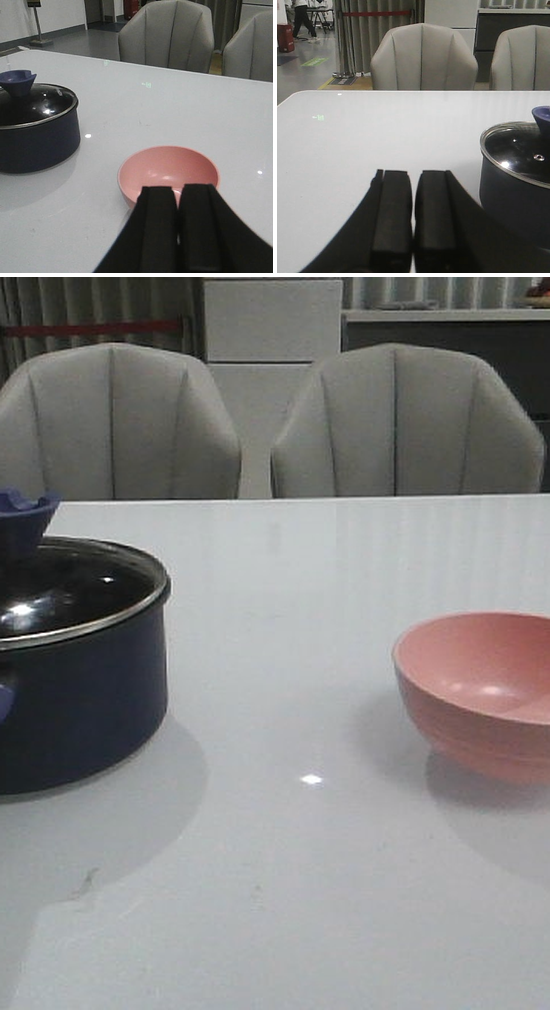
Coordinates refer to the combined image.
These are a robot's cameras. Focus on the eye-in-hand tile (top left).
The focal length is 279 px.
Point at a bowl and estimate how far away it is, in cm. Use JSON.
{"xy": [168, 171], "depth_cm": 42.4}
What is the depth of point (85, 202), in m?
0.396
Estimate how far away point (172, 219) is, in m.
0.088
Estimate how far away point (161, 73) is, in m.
0.907
